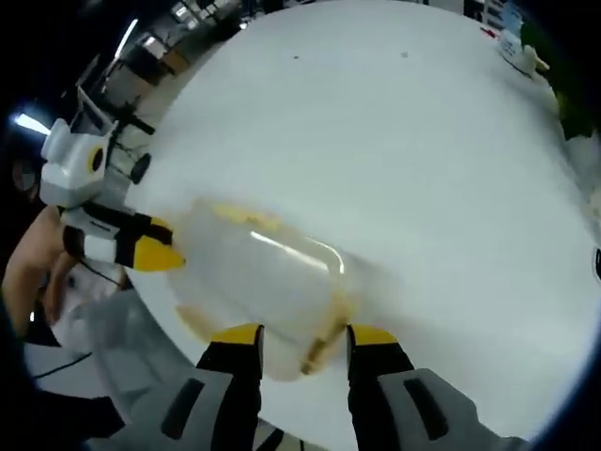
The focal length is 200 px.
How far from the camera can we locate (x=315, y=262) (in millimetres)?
199

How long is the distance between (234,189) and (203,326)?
20.0cm

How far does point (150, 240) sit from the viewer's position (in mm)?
143

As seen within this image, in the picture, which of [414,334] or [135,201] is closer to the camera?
[414,334]

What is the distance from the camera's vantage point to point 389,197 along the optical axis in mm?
184

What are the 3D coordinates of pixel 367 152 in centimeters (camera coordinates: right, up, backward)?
(7.1, 8.7, -20.2)

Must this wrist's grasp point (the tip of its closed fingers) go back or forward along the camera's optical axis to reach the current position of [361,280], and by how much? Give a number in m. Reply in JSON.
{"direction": "forward", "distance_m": 0.051}

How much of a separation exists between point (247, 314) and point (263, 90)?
0.36 m

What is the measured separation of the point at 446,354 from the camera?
0.425 ft

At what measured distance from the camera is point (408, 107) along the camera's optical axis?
0.633ft

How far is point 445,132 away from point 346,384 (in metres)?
0.30

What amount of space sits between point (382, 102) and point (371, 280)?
22.1 centimetres

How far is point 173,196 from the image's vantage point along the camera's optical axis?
0.32 metres

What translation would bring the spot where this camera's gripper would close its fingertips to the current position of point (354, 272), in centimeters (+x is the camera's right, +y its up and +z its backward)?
(3.7, 1.5, -5.5)

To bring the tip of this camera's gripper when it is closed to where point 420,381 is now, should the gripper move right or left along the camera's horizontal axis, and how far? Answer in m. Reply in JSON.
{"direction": "right", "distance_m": 0.031}

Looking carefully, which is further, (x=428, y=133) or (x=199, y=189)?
(x=199, y=189)

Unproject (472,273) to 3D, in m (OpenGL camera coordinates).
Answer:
(0.165, -0.042, -0.138)

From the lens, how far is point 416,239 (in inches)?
6.59

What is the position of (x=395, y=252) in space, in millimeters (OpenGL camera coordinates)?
(87, -20, -172)

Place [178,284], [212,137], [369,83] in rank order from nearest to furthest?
[369,83] < [178,284] < [212,137]

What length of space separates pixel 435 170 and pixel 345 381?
0.791 ft

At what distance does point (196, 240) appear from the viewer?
0.27 meters

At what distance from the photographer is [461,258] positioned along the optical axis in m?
0.15

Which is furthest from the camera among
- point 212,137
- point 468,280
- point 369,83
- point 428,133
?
point 212,137

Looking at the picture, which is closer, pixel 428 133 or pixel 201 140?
pixel 428 133

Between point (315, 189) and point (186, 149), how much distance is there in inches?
12.26

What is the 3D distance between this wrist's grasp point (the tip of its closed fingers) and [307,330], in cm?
7.5
